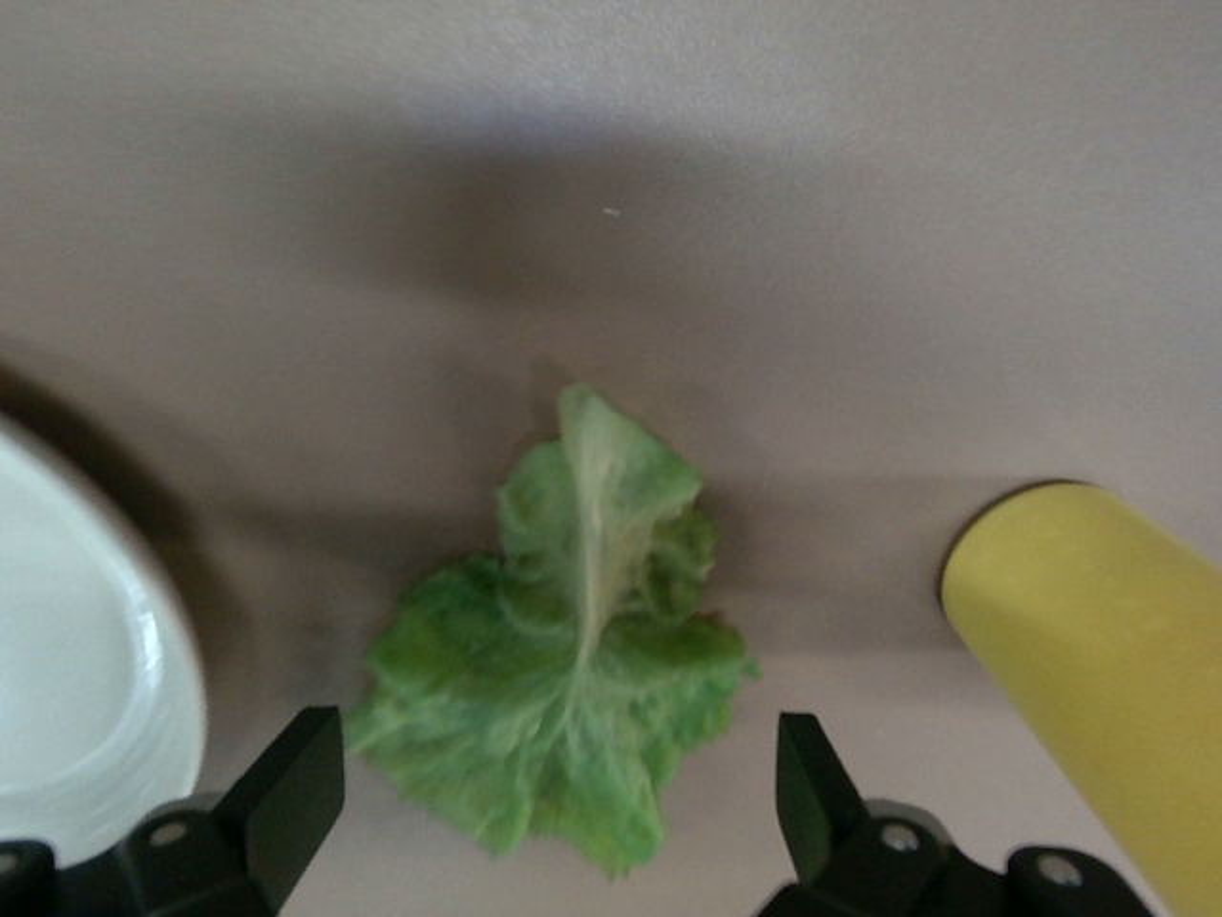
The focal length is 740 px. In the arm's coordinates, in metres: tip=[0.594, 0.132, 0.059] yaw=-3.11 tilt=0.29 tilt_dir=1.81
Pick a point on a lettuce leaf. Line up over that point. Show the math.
Lettuce leaf: at (566, 648)
Where the gripper would land: (564, 614)
Offset right in the picture: about 0.000 m
Offset up in the picture: about -0.012 m
Picture right, in the arm's axes = (cos(yaw), sin(yaw)) = (cos(-3.11), sin(-3.11)) = (-1.000, -0.032)
Picture up, in the arm's axes = (-sin(yaw), cos(yaw)) = (0.032, -1.000)
Move = offset right * picture right + offset up * picture up = 0.000 * (-1.000, -0.032) + (-0.012) * (0.032, -1.000) = (0.000, 0.012) m
New position = tip + move = (0.594, 0.132) + (0.000, 0.012) = (0.594, 0.144) m
Length of the move = sqrt(0.000^2 + 0.012^2) = 0.012 m
Lined up before moving (within 0.02 m)? 0.012 < 0.02, so yes
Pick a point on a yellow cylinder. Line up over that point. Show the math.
Yellow cylinder: at (1106, 667)
Where the gripper would land: (564, 614)
Offset right in the picture: about 0.124 m
Offset up in the picture: about 0.008 m, ignoring height (the point only appears below the landing spot because of the viewpoint)
Picture right, in the arm's axes = (cos(yaw), sin(yaw)) = (cos(-3.11), sin(-3.11)) = (-1.000, -0.032)
Picture up, in the arm's axes = (-sin(yaw), cos(yaw)) = (0.032, -1.000)
Move = offset right * picture right + offset up * picture up = 0.124 * (-1.000, -0.032) + 0.008 * (0.032, -1.000) = (-0.124, -0.012) m
New position = tip + move = (0.594, 0.132) + (-0.124, -0.012) = (0.470, 0.120) m
Length of the move = sqrt((-0.124)^2 + (-0.012)^2) = 0.125 m
Lined up before moving (within 0.02 m)? 0.125 >= 0.02, so no
